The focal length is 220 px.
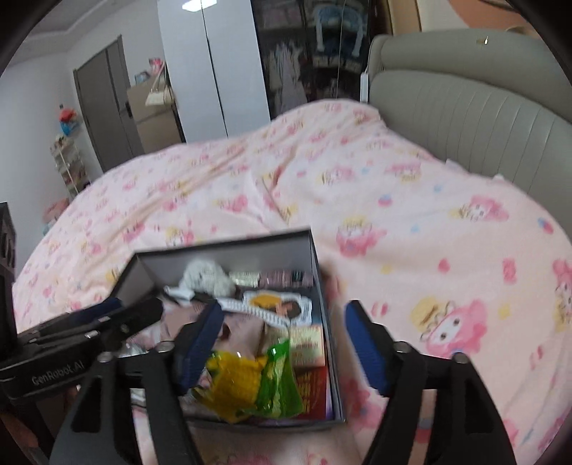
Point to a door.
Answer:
(107, 107)

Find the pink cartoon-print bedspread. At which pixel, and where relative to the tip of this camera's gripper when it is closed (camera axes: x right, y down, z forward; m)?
[411, 215], offset (0.202, -0.085, 0.180)

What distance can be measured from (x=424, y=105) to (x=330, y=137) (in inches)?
14.96

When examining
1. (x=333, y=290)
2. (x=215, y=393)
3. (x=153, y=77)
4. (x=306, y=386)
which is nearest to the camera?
(x=215, y=393)

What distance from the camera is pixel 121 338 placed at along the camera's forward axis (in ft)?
0.268

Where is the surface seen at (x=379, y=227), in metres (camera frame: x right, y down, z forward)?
(0.152, -0.029, 0.326)

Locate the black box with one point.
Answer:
[323,286]

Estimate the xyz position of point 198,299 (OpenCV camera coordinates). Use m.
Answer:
(-0.122, 0.078, 0.293)

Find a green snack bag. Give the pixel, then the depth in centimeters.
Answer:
(280, 379), 16.8 centimeters

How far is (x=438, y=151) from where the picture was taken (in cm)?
52.2

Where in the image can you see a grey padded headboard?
[464,107]

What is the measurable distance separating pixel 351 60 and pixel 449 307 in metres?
1.920

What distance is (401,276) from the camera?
0.856 feet

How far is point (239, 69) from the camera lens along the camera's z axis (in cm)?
126.6

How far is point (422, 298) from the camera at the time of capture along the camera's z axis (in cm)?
21.9

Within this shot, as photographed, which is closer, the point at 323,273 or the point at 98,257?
the point at 323,273

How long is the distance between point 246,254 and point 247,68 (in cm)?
167.2

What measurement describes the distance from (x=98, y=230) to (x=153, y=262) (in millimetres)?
506

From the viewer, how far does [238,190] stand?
0.580 meters

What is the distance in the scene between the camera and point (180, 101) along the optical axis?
136.5 centimetres

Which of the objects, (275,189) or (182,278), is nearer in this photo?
(182,278)

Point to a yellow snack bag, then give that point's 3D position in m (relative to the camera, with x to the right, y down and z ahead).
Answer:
(232,383), at (-0.046, 0.123, 0.167)

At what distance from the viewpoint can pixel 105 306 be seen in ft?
0.508
